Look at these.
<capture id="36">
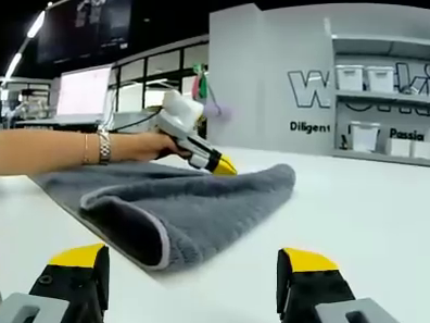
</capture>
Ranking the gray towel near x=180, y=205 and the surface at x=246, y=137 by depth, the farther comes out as the surface at x=246, y=137.
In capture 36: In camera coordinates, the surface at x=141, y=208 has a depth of 0.27 m.
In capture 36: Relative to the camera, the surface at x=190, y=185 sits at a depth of 0.33 m.
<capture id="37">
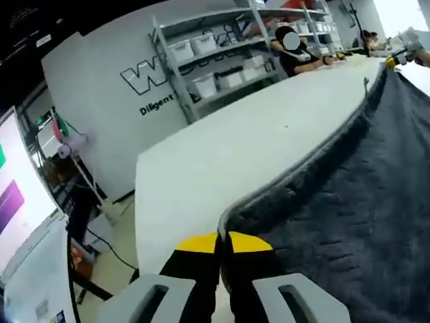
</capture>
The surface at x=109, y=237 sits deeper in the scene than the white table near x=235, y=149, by 0.98 m.
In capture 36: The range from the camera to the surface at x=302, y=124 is 2.67 m.
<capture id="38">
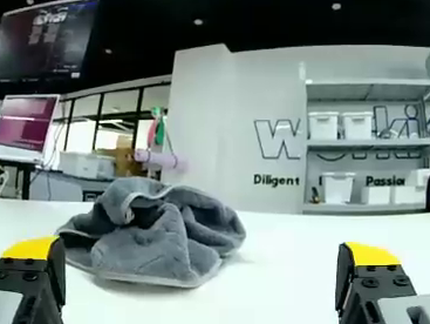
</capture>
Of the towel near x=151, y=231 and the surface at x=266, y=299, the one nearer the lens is the surface at x=266, y=299.
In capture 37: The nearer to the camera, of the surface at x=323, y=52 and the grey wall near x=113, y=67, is the surface at x=323, y=52.
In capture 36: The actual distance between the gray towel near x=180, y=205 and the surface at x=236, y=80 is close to 2.87 m.
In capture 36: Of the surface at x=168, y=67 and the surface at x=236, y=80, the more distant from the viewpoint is the surface at x=168, y=67.
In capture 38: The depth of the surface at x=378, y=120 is 2.36 m.
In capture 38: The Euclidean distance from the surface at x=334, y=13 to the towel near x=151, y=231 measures 2.91 m.
